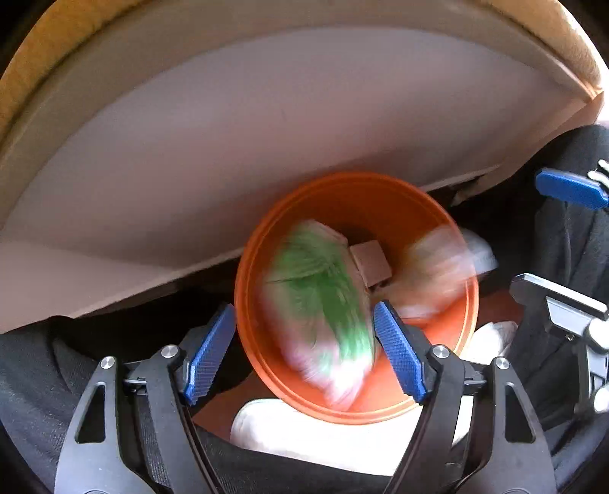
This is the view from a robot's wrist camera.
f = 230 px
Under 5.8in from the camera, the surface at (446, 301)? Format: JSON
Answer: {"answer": false}
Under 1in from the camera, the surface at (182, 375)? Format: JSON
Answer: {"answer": false}
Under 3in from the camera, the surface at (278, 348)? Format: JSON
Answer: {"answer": false}
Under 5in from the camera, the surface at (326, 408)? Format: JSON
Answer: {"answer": false}
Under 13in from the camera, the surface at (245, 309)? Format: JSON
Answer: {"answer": true}
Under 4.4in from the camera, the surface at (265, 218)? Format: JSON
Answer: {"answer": false}
